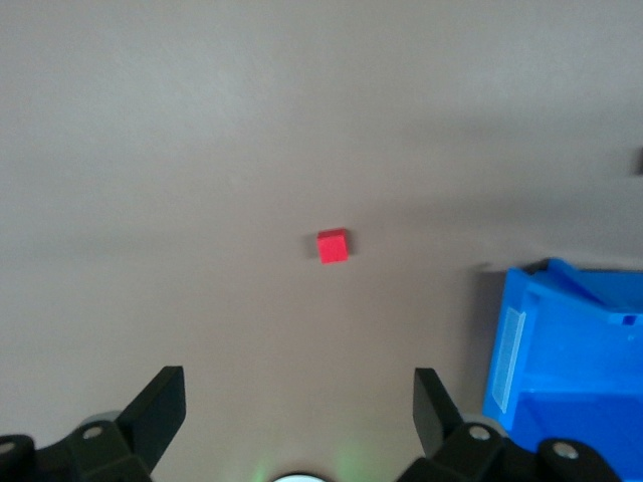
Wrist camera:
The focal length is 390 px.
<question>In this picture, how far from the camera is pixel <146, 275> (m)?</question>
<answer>approx. 0.57 m</answer>
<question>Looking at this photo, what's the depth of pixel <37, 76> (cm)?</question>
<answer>approx. 48 cm</answer>
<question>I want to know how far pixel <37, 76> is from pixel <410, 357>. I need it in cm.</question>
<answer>approx. 63 cm</answer>
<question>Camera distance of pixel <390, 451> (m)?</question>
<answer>approx. 0.65 m</answer>
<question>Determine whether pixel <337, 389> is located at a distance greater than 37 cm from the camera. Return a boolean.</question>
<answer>true</answer>
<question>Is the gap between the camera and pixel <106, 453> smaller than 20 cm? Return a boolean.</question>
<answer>true</answer>
